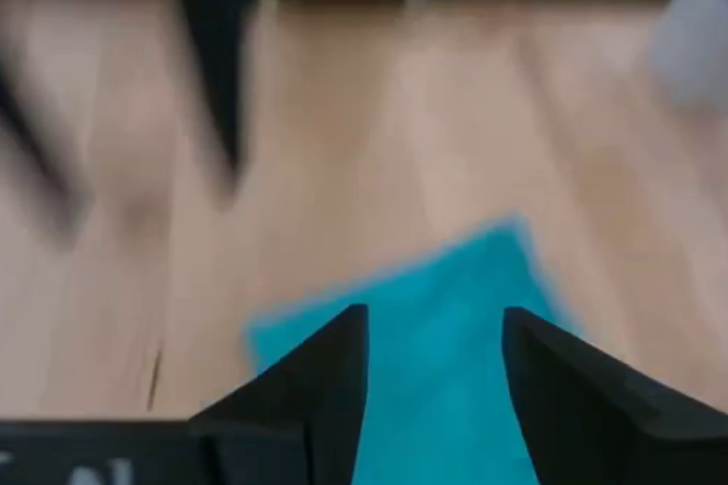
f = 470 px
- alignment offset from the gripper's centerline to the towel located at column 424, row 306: right: 5 millimeters and down: 53 millimeters
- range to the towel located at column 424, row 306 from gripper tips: 133 millimeters
